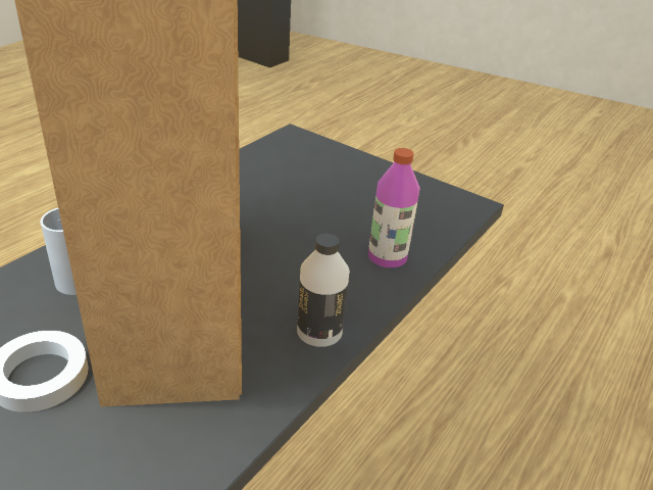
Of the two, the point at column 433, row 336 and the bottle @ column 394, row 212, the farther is the point at column 433, row 336.
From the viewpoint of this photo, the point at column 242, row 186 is 47.5 inches away.
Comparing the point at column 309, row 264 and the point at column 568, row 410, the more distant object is the point at column 568, row 410.
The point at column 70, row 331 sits 33.8 inches from the camera.
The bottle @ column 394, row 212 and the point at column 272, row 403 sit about 14.0 inches from each other.
